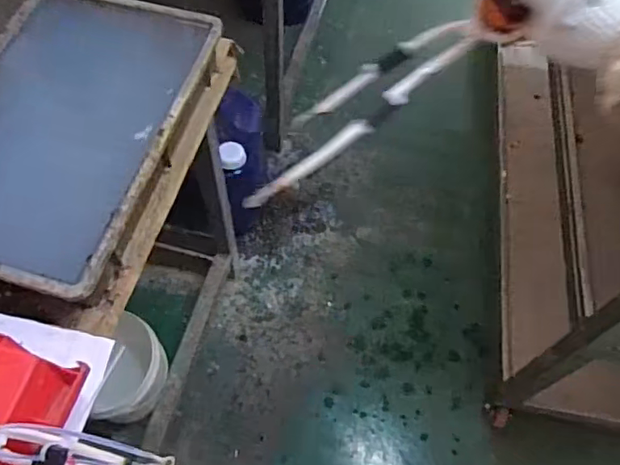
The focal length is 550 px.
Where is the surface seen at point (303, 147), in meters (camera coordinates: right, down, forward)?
(-0.019, -0.257, 1.622)

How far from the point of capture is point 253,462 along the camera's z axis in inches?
51.24

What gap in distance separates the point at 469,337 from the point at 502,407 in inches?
6.82

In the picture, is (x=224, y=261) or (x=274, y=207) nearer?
(x=224, y=261)

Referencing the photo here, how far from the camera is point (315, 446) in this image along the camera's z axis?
132.1 centimetres

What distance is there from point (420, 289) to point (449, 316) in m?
0.107

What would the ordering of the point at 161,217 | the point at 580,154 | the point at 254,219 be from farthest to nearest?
1. the point at 254,219
2. the point at 580,154
3. the point at 161,217

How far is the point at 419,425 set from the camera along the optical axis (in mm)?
1329

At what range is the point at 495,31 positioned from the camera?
1.419 ft

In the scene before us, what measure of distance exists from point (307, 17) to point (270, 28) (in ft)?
1.913

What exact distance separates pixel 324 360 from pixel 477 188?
25.89 inches

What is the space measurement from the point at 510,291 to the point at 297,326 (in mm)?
526

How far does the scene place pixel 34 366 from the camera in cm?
47.9

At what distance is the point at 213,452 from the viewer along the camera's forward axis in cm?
129.5

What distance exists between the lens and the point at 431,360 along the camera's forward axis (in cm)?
137.7

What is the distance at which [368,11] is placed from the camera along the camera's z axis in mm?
2102

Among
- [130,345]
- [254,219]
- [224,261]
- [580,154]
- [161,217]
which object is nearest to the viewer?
[161,217]

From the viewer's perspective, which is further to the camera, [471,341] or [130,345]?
[471,341]

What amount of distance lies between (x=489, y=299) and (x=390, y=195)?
391 millimetres

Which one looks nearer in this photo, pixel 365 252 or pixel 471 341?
pixel 471 341

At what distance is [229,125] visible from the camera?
129.4 cm

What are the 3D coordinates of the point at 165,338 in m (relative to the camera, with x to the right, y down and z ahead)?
(-0.377, 0.272, 1.433)

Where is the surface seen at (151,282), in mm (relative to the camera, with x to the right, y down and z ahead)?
(-421, 129, 1451)
